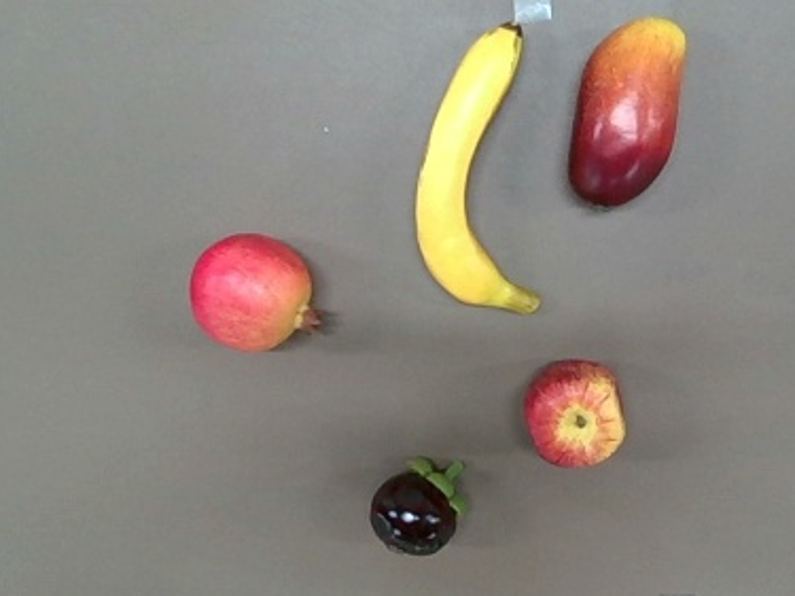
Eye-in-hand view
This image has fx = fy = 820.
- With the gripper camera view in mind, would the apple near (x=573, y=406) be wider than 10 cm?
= no
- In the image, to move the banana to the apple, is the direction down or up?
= down
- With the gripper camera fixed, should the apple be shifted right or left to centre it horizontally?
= left
